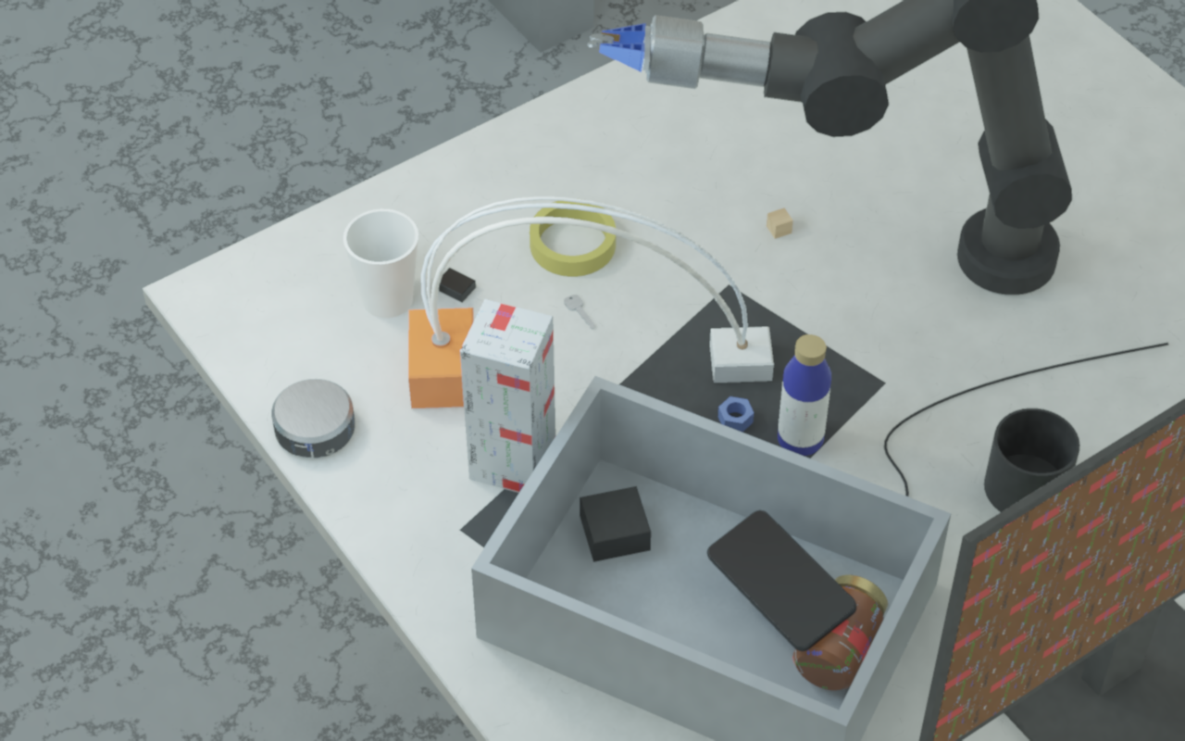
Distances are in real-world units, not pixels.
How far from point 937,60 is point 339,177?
4.062 feet

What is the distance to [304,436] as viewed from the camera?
235.9 centimetres

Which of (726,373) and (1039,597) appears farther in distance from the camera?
(726,373)

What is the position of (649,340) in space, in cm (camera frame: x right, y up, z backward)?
(6.2, 3.3, -248.6)

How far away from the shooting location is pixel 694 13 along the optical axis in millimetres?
3932

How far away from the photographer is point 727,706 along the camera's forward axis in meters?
2.117

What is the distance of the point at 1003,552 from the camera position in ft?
5.850

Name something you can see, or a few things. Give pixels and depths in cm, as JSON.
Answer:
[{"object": "jar", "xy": [846, 640], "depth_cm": 217.0}]

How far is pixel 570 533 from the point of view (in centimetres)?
232.2

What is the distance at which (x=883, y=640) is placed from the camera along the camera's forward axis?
2.102 metres

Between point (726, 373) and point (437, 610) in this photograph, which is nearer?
point (437, 610)

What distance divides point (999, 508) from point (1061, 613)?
0.394 metres

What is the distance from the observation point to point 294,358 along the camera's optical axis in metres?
2.470

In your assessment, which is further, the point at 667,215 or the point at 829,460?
the point at 667,215

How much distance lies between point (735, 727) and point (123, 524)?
1.378 metres

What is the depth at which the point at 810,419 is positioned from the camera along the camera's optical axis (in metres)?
2.339

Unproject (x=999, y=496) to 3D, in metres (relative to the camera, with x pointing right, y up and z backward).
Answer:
(0.412, -0.127, -2.326)

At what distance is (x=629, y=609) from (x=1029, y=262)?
24.25 inches
